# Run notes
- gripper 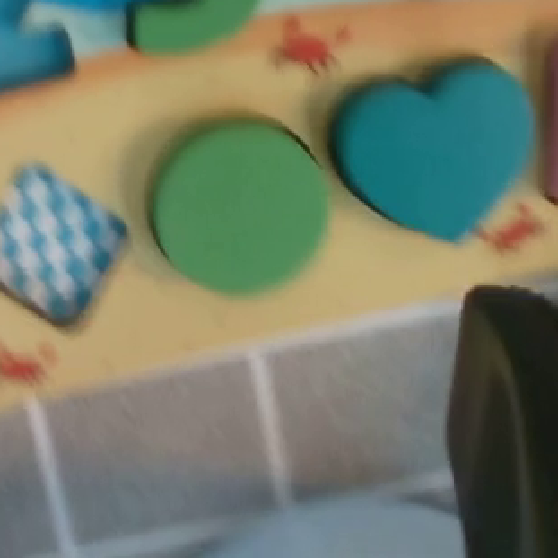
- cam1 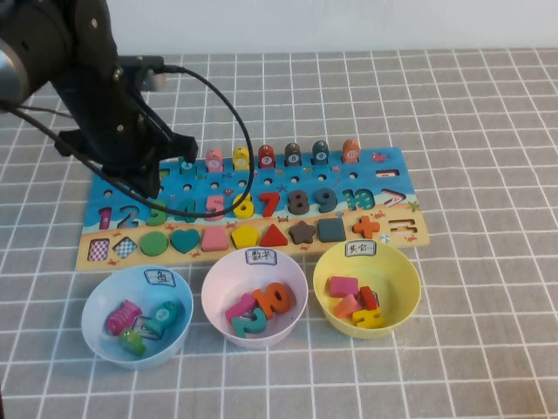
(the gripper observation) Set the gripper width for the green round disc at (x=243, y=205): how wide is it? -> 34 mm.
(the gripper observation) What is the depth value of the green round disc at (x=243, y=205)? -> 205 mm.
